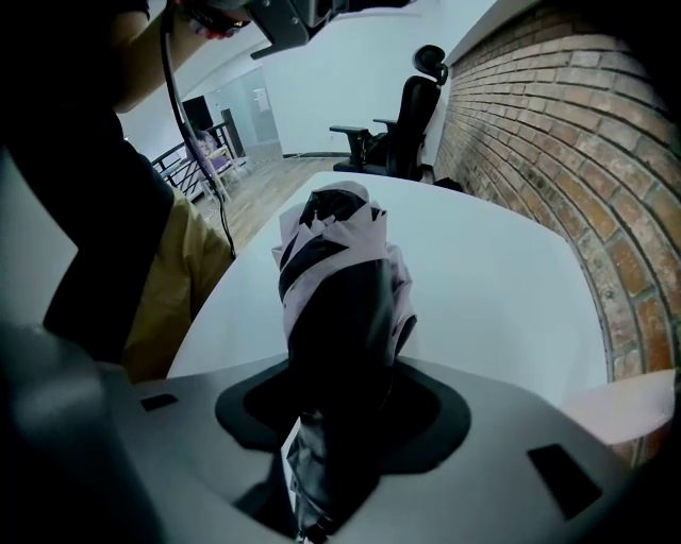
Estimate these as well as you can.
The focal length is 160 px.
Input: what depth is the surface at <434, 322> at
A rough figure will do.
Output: 13 cm
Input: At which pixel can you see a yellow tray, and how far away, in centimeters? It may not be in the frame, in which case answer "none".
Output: none
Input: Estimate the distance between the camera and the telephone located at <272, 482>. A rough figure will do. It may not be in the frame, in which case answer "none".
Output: none
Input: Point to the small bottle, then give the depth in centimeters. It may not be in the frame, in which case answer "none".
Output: none
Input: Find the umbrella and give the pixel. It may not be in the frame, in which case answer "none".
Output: <341, 298>
